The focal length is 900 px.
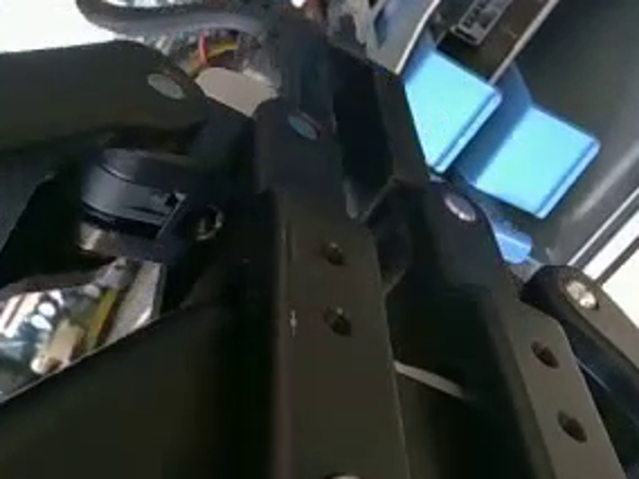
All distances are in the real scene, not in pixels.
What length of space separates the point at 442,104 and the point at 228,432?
15.0 cm

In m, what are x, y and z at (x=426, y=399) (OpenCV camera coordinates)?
(0.011, 0.016, 0.095)

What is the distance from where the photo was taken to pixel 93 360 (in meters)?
0.079

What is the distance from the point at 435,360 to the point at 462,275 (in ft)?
0.037

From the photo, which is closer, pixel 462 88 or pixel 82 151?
pixel 82 151

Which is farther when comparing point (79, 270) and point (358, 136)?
point (358, 136)

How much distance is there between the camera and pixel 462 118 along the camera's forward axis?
0.714 feet

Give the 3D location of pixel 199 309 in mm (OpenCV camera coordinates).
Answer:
(-12, 7, 91)

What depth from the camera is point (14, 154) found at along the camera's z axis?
0.088m

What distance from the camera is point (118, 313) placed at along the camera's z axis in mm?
414

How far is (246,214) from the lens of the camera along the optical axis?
0.103 metres

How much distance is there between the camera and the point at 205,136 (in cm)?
11.2

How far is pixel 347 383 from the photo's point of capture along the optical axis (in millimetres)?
79

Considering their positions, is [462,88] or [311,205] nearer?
[311,205]

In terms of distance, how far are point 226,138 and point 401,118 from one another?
0.127 feet

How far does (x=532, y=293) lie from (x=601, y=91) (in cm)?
15.6

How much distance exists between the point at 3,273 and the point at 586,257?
16.9cm

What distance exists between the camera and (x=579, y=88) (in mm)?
267

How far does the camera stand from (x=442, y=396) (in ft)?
0.316

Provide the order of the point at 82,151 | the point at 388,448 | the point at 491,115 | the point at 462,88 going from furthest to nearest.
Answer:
the point at 491,115, the point at 462,88, the point at 82,151, the point at 388,448

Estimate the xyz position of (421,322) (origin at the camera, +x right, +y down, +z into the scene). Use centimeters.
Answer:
(1.2, 1.0, 11.1)

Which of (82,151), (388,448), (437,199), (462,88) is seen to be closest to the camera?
(388,448)

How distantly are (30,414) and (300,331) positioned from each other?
2.4 cm
